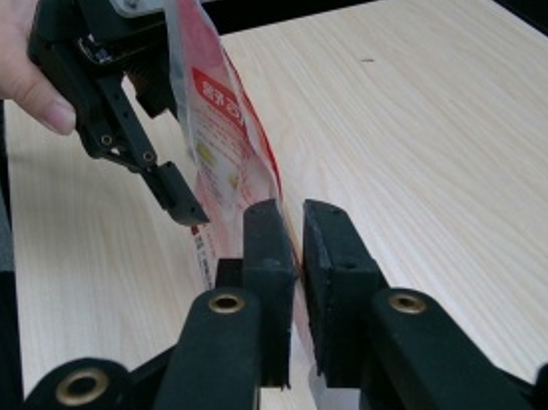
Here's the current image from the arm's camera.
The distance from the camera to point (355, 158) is 38.8 cm.
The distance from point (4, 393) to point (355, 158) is 34.9 cm.
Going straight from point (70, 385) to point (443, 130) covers 41.2 cm.
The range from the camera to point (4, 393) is 33.0 cm.
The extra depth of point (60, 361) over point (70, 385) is 21.5 cm.
